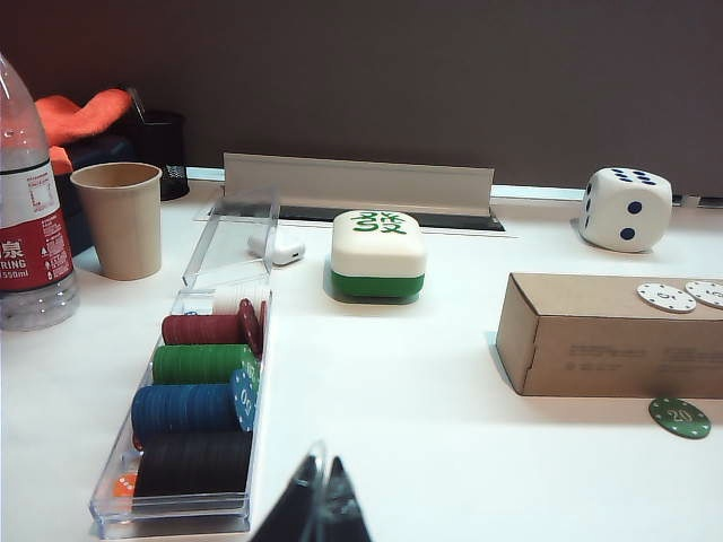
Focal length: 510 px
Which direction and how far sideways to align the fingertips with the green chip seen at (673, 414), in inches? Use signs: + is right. 8.5
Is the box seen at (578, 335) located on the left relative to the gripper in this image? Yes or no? No.
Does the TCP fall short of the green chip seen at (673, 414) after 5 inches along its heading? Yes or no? Yes.
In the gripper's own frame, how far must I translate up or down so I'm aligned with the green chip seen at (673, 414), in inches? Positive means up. -7.1
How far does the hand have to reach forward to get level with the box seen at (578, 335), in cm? 22.0
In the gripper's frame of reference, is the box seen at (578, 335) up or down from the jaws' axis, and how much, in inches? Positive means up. -5.0
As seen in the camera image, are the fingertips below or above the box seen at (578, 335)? Below.
